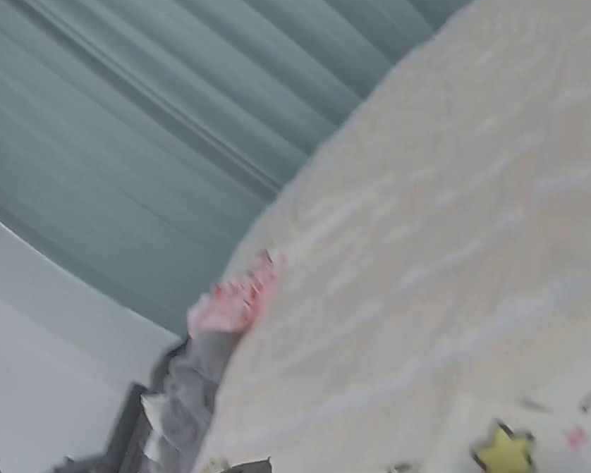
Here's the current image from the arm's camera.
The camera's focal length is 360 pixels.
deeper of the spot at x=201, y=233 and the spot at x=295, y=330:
The spot at x=201, y=233.
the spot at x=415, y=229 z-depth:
31.8 centimeters.
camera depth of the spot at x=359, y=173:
61.6 centimeters.
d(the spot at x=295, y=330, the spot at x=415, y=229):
20.3 centimeters.
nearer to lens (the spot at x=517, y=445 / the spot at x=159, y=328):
The spot at x=517, y=445.
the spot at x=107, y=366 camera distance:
244.6 centimeters.
